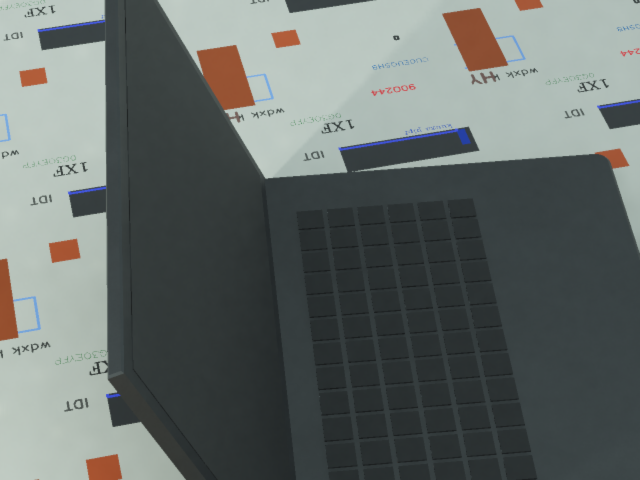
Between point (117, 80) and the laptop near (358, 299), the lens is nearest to point (117, 80).
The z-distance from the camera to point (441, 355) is 1.023 metres.
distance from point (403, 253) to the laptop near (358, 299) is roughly 0.048 metres
